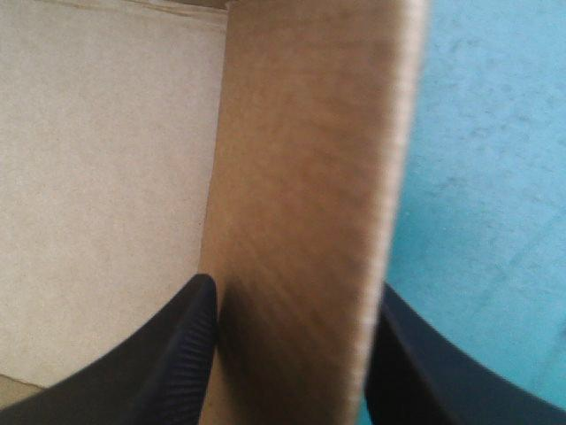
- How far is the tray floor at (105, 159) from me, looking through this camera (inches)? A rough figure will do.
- approx. 7 inches
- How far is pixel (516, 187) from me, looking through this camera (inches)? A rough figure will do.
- approx. 6 inches
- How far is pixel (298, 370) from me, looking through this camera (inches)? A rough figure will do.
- approx. 3 inches
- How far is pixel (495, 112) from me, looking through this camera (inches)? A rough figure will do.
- approx. 6 inches
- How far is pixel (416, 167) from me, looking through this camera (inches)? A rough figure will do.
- approx. 6 inches
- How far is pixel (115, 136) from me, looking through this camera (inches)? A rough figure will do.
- approx. 7 inches
